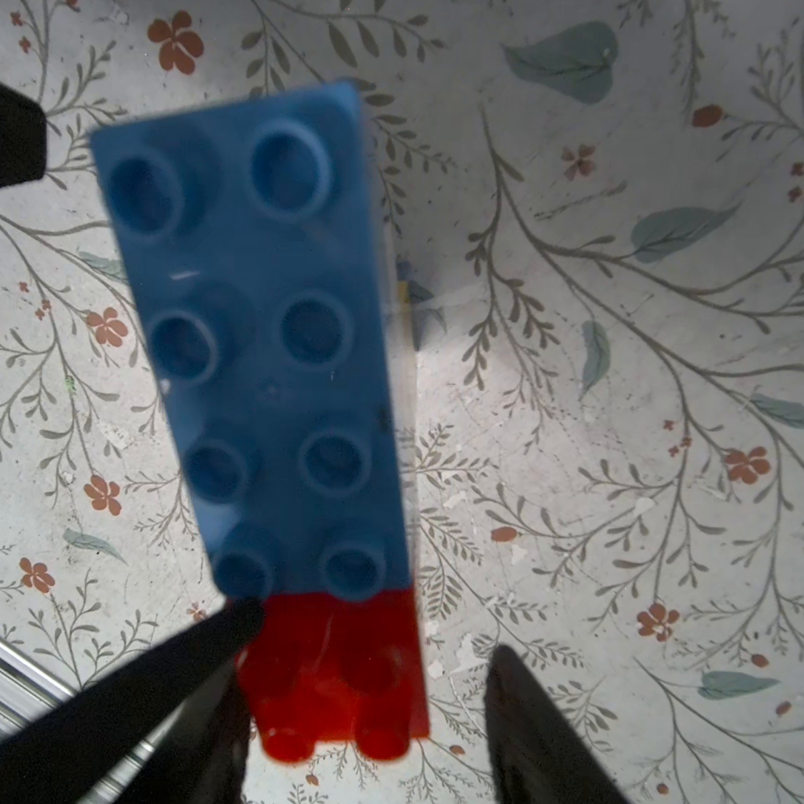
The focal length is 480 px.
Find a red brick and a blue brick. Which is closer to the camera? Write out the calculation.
Red brick: at (340, 676), depth ≈ 7.9 cm
Blue brick: at (273, 334), depth ≈ 5.9 cm
Depths: 5.9 < 7.9
Closer: blue brick
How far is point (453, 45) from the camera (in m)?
0.146
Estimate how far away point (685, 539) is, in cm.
19.7
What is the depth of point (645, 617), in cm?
21.2
